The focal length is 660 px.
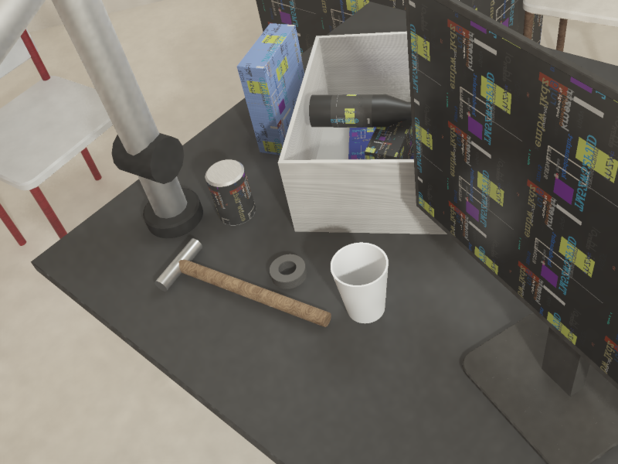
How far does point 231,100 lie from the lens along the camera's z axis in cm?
280.3

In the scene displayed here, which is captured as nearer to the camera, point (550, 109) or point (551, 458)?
point (550, 109)

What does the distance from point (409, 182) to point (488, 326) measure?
266 millimetres

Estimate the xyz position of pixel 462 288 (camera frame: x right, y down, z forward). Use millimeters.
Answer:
(253, 93, 1089)

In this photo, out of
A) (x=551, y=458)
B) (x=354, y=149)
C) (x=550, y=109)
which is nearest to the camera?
(x=550, y=109)

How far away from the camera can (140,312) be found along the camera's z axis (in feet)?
3.813

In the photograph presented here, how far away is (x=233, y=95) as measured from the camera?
9.267 ft

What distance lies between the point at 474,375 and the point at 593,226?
358mm

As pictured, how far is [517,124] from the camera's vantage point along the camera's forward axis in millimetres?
718

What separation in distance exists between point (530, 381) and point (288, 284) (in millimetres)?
420

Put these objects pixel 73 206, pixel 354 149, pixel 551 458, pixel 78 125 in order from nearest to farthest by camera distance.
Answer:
1. pixel 551 458
2. pixel 354 149
3. pixel 78 125
4. pixel 73 206

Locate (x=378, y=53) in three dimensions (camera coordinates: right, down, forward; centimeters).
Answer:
(14.6, -37.2, 137.7)

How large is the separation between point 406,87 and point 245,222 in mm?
471

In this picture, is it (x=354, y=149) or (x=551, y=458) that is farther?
(x=354, y=149)

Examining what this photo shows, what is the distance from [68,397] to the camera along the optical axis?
6.227 feet

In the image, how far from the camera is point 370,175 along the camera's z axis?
3.616 feet

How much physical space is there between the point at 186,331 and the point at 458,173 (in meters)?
0.531

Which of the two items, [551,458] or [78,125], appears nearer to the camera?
[551,458]

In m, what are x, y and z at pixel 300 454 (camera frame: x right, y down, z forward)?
(-0.013, 0.315, 0.936)

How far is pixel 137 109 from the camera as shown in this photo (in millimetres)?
1094

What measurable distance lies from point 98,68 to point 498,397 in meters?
0.775

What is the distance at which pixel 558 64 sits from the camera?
2.033 ft

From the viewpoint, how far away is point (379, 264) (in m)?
1.045
